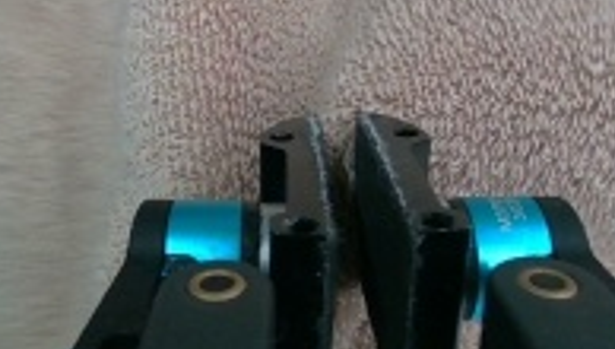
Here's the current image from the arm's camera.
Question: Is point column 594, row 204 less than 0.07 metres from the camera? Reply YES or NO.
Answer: NO.

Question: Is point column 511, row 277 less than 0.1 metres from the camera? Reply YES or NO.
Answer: YES.

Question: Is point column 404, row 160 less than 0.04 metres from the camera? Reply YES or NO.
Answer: NO.

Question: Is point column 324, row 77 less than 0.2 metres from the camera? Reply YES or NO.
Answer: YES.

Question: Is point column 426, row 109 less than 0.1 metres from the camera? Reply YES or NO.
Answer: NO.

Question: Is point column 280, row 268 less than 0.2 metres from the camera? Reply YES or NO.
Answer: YES.

